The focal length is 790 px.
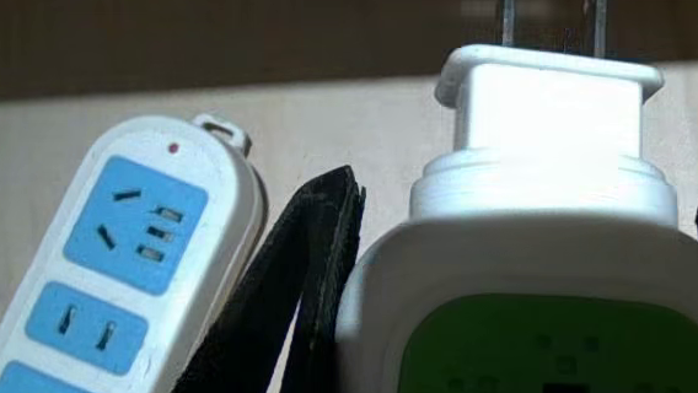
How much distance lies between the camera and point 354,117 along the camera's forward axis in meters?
0.294

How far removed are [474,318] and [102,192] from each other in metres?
0.208

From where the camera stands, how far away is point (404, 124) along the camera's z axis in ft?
0.949

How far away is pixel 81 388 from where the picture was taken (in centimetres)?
25.0

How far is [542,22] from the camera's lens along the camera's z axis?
29.1 cm

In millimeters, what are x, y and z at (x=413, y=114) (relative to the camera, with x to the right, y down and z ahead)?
(24, -30, 290)

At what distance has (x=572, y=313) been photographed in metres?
0.075

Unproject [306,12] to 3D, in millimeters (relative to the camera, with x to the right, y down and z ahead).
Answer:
(-15, -69, 308)

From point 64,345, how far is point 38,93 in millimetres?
108

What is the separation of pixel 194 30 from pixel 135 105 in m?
0.036

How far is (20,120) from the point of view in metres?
0.315

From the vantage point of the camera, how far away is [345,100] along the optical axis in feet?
0.972

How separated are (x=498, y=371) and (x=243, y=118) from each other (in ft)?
0.775

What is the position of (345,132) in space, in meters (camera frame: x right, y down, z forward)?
(0.000, -0.023, 0.293)

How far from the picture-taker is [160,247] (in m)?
0.258

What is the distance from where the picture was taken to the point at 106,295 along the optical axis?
0.256 meters

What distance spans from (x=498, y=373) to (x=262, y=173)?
226 millimetres
